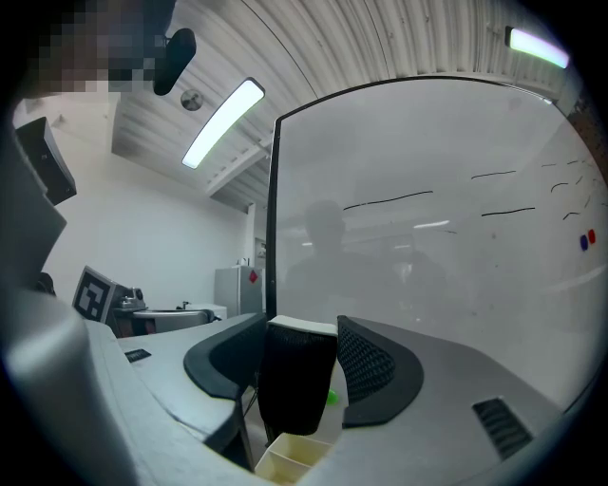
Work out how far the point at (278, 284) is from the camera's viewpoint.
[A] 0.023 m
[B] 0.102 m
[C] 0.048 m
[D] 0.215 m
D
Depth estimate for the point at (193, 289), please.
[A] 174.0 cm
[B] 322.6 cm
A
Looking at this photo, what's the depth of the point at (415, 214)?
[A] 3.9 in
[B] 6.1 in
B
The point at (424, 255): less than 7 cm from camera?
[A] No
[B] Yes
A
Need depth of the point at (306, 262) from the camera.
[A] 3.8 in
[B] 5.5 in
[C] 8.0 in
C
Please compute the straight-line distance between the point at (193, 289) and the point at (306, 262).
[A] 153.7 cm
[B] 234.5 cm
B
